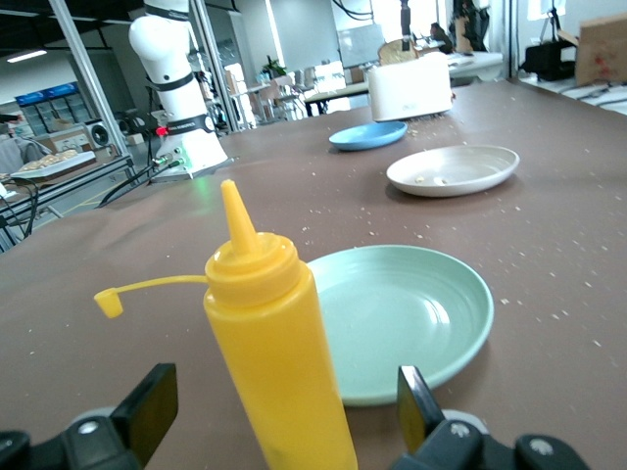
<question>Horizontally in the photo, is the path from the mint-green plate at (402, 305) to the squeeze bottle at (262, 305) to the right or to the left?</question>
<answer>left</answer>
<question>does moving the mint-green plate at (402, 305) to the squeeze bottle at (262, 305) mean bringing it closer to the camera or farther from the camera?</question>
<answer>closer</answer>
